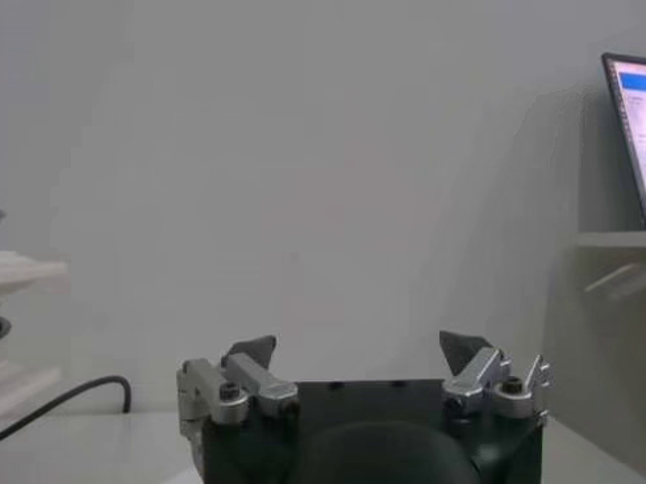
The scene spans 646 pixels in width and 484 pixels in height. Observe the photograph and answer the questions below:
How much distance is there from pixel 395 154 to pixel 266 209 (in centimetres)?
18.2

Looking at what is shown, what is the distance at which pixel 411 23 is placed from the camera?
568 mm

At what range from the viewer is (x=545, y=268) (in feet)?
1.977

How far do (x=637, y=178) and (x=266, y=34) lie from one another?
0.499m

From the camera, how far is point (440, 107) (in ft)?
1.889

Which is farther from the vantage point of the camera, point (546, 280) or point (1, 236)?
point (546, 280)

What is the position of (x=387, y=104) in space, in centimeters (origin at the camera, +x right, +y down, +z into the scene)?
(8.4, -17.9, 56.5)

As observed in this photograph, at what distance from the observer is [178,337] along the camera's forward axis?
1.750ft

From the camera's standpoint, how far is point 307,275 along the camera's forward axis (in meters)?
0.555

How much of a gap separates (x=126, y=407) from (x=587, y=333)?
62.7 centimetres

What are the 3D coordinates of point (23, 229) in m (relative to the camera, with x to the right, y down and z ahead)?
(-0.337, -0.014, 0.509)

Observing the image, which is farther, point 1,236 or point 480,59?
point 480,59

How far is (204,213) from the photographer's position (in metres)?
0.535

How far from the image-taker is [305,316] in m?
0.555

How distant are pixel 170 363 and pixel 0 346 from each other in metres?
0.183

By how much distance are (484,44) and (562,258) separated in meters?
0.320

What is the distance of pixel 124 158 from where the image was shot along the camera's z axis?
0.521 m

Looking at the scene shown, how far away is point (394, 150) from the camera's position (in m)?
0.568

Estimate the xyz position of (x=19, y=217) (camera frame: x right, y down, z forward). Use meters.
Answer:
(-0.340, -0.027, 0.508)

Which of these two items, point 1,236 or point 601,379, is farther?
point 601,379

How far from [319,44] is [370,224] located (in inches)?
9.28
